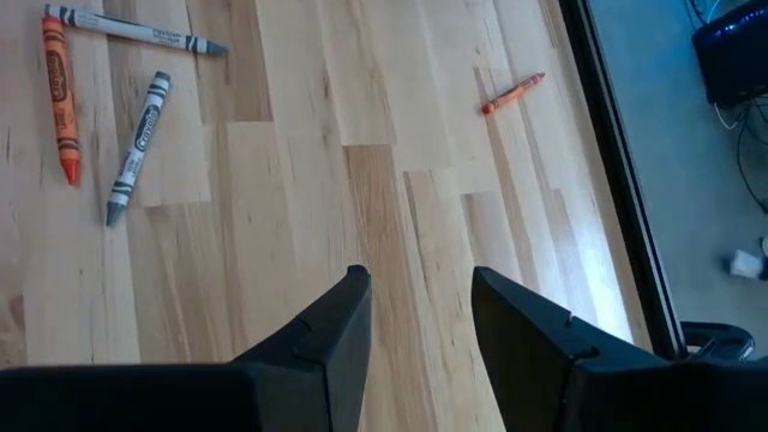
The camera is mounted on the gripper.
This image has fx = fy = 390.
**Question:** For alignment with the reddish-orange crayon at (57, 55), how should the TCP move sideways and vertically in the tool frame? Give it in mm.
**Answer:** left by 189 mm, up by 64 mm

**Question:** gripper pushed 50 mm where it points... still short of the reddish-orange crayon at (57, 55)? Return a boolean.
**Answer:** true

